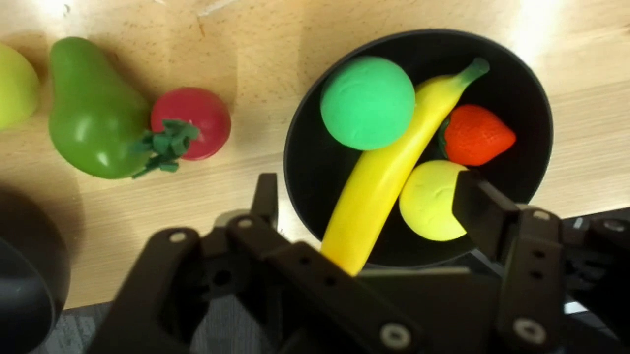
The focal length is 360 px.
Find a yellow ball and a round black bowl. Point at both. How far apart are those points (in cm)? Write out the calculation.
Yellow ball: pixel (431, 201), depth ≈ 24.9 cm
Round black bowl: pixel (315, 172), depth ≈ 27.9 cm
Gap across the image ≈ 8.2 cm
Depth gap = 27.9 − 24.9 = 3.0 cm
Straight-line distance = √(gap across the image² + depth gap²) = √(8.2² + 3.0²) = 8.7 cm
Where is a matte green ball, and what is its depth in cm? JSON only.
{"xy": [367, 103], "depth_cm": 21.0}
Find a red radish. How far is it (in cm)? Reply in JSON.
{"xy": [206, 117], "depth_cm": 23.3}
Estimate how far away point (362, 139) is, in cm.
22.3
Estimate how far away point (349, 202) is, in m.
0.250
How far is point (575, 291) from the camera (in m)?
0.113
